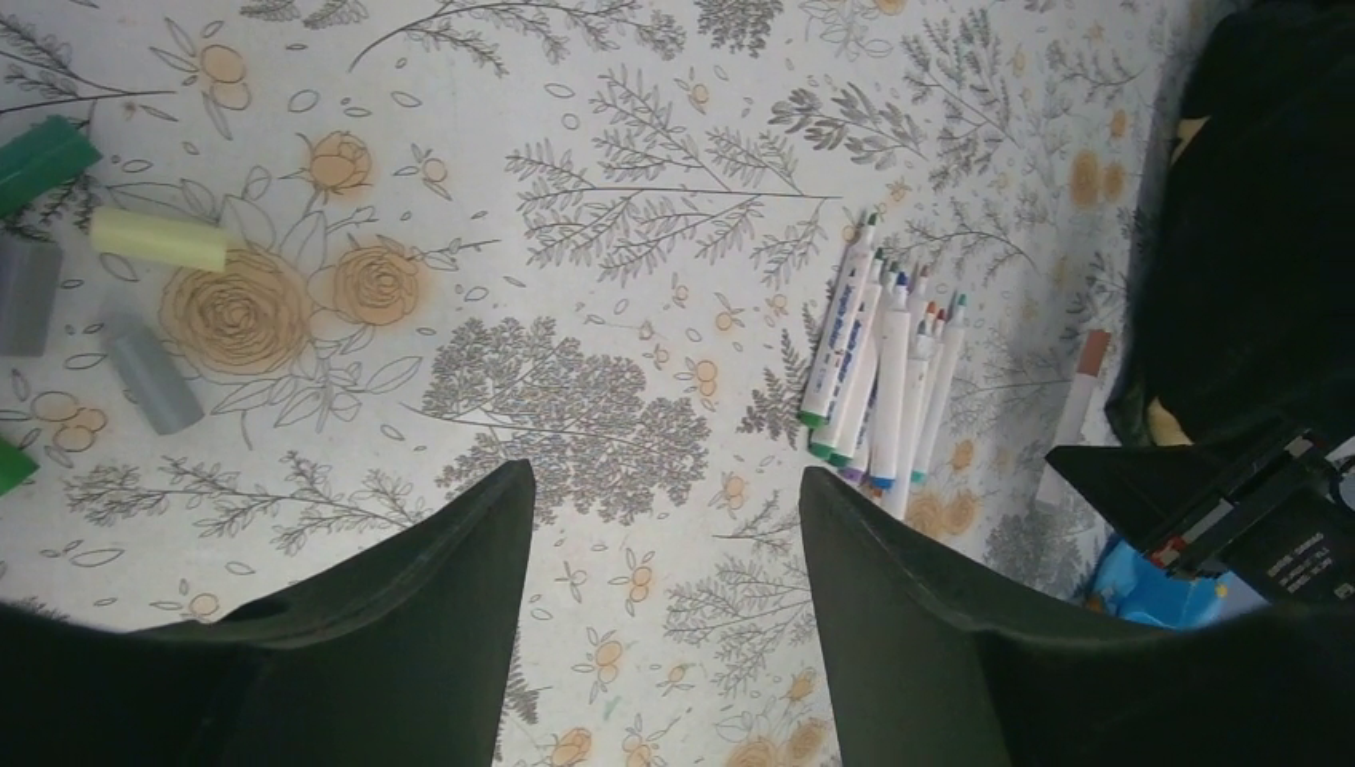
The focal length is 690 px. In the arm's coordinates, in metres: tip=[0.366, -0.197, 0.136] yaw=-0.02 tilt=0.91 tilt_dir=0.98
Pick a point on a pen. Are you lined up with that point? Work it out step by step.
Pen: at (854, 272)
Where the gripper would land, going straight down: (477, 398)
Offset right in the image ≈ 0.188 m
Offset up in the image ≈ 0.048 m
Image right, in the arm's axes = (cos(yaw), sin(yaw)) = (cos(-0.02), sin(-0.02)) = (1.000, -0.020)
Image up, in the arm's axes = (-sin(yaw), cos(yaw)) = (0.020, 1.000)
Move = offset right * image right + offset up * image up = 0.188 * (1.000, -0.020) + 0.048 * (0.020, 1.000) = (0.189, 0.044) m
New position = tip + move = (0.366, -0.197) + (0.189, 0.044) = (0.555, -0.153) m
Length of the move = sqrt(0.189^2 + 0.044^2) = 0.194 m
Lined up (within 0.02 m)? 0.194 >= 0.02, so no
